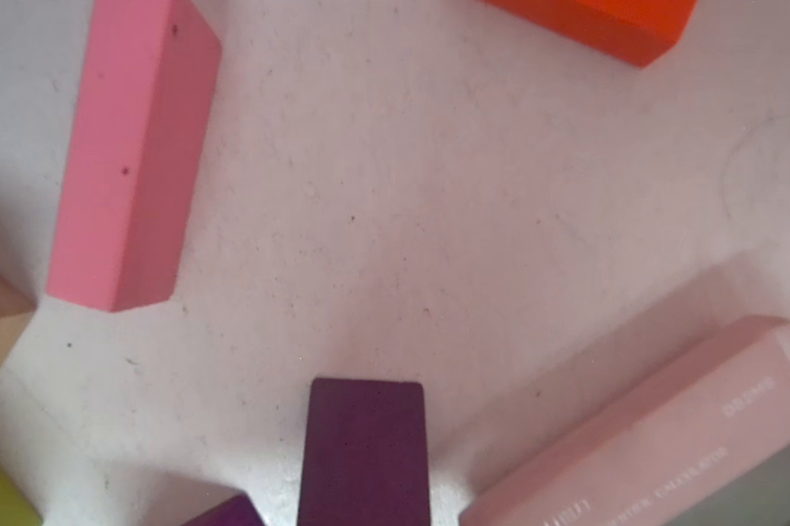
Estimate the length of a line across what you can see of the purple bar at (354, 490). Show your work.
Real span ≈ 2.9 cm
Opposite edges: (301, 488), (428, 495)
Apparent span = sqrt((428 - 301)^2 + (495 - 488)^2) = 127 px
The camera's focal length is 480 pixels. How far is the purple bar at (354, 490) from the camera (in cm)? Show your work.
Distance = focal length * real span / apparent span = 480 * 2.9 / 127 = 11.0 cm
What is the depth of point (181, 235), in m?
0.120
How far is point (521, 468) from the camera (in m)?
0.118
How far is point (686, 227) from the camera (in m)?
0.117
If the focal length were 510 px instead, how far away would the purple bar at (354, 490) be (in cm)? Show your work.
Distance = focal length * real span / apparent span = 510 * 2.9 / 127 = 11.6 cm
